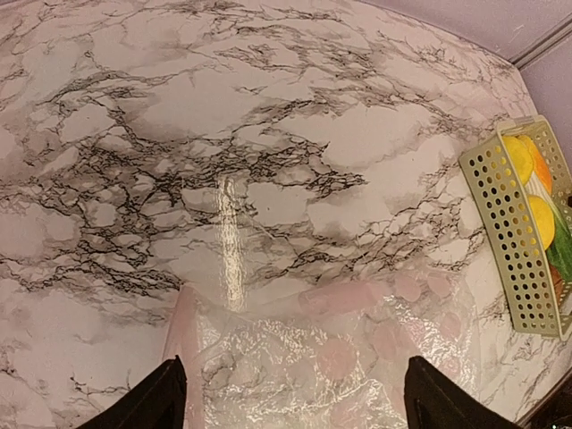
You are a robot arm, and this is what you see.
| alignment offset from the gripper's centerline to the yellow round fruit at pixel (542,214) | 12.5 in to the right / 1.1 in down. |
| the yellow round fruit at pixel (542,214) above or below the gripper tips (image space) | Above. |
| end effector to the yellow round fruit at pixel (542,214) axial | 8.1 in. |
